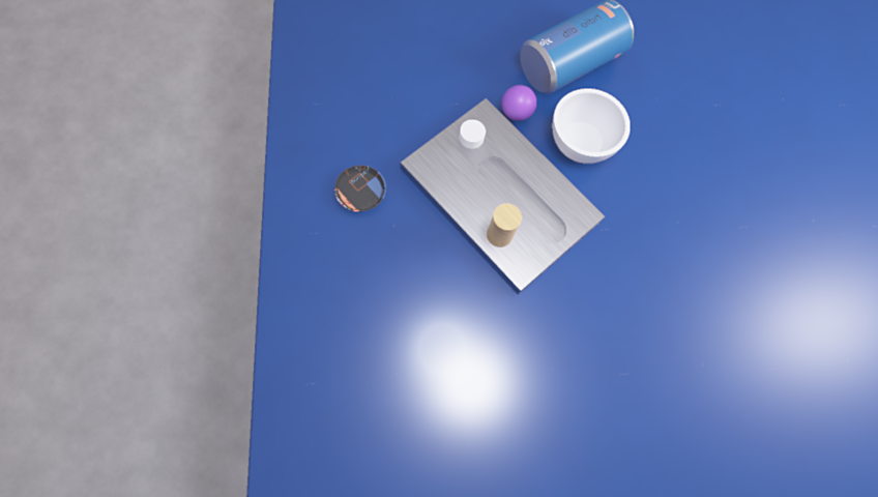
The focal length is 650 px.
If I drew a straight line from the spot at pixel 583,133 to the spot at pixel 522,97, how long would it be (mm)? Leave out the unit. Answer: 88
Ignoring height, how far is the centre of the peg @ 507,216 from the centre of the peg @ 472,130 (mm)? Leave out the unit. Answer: 120
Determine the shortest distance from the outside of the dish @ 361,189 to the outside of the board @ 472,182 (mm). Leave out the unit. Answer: 24
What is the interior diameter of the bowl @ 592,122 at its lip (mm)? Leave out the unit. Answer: 75
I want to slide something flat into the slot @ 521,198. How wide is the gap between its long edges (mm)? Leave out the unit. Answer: 34
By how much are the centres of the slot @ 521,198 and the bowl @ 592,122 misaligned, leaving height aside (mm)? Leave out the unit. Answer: 113
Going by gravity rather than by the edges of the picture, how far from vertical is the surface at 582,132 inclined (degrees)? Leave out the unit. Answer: 90
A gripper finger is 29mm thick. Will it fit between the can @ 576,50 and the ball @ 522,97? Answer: Nope.
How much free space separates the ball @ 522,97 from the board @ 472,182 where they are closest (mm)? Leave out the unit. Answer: 4
